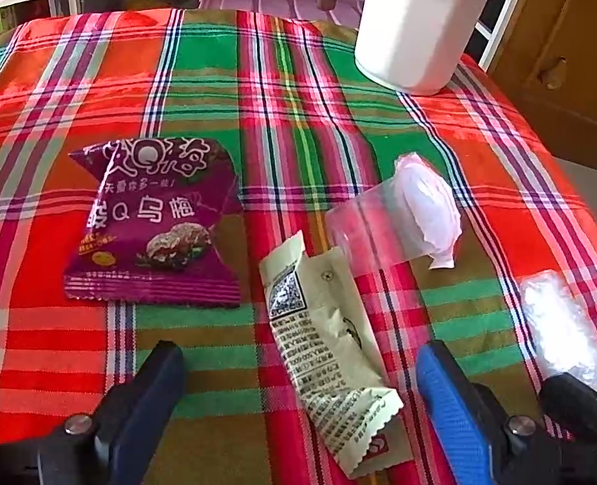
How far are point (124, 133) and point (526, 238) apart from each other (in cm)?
21.5

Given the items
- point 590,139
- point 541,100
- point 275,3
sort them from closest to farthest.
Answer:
point 275,3 < point 541,100 < point 590,139

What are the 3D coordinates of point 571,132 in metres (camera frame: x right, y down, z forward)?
(0.994, -0.402, 1.112)

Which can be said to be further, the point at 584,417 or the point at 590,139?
the point at 590,139

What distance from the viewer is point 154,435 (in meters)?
0.085

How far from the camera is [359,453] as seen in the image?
3.91 inches

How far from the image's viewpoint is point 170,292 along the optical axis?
0.125 metres

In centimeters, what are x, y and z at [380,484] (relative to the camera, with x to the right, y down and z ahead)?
(2.6, 7.6, 10.3)

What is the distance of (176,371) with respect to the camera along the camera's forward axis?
10.5 centimetres

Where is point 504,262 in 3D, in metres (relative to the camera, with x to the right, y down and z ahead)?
(0.097, 0.009, 0.164)

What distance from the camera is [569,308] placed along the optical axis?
0.124 meters

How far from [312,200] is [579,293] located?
0.486 feet

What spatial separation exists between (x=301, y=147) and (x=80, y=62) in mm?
167

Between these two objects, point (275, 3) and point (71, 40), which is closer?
point (71, 40)

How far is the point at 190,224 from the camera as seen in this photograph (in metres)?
0.123

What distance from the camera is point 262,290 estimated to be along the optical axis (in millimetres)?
138

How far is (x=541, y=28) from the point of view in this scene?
2.719 feet

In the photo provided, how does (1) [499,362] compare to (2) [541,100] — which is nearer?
(1) [499,362]

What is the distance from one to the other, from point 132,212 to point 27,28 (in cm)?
24.7

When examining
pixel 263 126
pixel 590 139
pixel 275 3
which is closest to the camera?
pixel 263 126

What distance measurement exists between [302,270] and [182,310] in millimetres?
44

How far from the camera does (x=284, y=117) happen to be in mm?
202

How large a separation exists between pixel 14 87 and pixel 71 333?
7.45 inches
